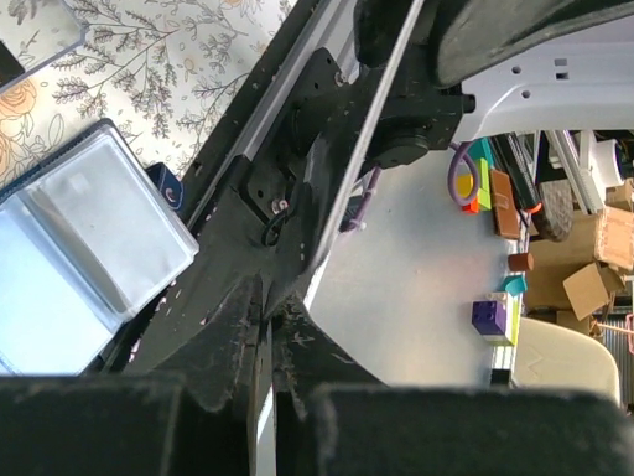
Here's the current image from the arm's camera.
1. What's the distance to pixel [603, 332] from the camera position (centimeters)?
Close to 383.6 centimeters.
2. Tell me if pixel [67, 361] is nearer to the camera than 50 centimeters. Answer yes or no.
Yes.
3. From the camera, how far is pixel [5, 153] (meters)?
Depth: 0.271 meters.
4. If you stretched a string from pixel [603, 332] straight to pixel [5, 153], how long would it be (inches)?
Looks like 165.7 inches.
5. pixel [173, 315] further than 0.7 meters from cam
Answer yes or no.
No.
